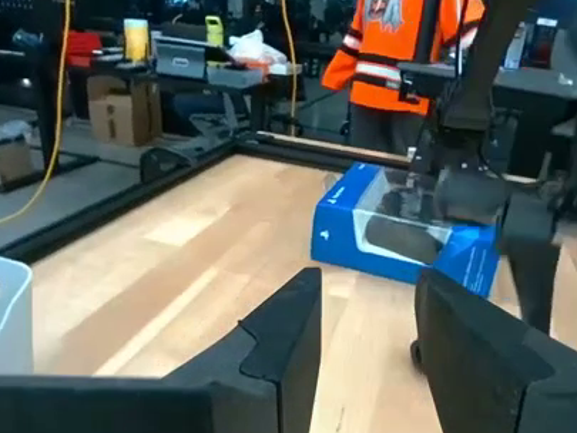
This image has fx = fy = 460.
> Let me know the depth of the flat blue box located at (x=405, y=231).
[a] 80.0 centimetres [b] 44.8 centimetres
b
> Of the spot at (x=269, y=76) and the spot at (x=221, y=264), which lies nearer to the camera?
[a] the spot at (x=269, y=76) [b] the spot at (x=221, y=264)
b
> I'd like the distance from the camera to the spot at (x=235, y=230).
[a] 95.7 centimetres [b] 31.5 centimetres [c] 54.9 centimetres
c
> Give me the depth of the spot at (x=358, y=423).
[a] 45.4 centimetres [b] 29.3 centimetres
b
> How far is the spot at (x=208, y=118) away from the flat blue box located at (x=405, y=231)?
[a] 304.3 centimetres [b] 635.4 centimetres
a
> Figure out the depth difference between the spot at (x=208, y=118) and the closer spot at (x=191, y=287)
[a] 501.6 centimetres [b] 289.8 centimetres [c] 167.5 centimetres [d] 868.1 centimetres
b
